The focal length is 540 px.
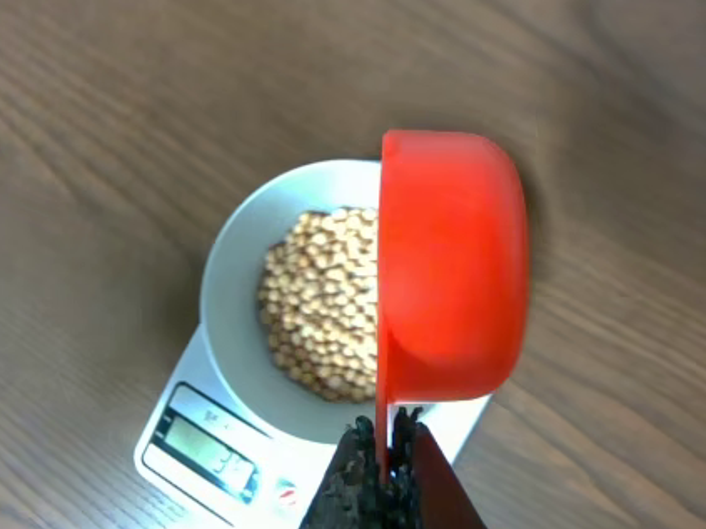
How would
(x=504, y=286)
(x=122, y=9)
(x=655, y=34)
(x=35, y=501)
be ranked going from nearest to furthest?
(x=504, y=286) < (x=655, y=34) < (x=35, y=501) < (x=122, y=9)

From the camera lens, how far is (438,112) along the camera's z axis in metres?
0.31

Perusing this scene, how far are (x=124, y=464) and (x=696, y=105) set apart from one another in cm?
38.3

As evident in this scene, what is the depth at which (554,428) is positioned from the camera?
28.3cm

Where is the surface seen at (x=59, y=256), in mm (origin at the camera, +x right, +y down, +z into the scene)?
(-183, -5, 342)

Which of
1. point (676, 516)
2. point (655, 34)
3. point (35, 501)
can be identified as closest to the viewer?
point (676, 516)

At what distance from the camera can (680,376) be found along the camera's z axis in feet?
0.90

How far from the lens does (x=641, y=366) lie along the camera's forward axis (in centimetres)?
27.9

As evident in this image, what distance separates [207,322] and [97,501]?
0.559ft

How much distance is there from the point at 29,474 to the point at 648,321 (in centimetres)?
37.0

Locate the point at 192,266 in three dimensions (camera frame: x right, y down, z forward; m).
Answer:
(-0.095, 0.001, 0.327)

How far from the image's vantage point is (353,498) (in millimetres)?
71

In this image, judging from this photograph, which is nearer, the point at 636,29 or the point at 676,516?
the point at 676,516

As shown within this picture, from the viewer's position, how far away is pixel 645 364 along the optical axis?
0.28 meters

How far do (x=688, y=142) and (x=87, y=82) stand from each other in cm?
36.1

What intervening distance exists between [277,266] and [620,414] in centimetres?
19.4

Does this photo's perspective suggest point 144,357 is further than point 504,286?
Yes

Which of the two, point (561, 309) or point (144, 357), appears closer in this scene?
point (561, 309)

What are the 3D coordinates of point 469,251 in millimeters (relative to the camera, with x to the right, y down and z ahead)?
(20, -2, 90)

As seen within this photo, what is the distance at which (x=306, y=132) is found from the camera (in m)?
0.32

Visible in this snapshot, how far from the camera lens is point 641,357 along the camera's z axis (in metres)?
0.28

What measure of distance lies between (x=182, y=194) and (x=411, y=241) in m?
0.27

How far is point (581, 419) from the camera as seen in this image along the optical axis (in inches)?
11.06
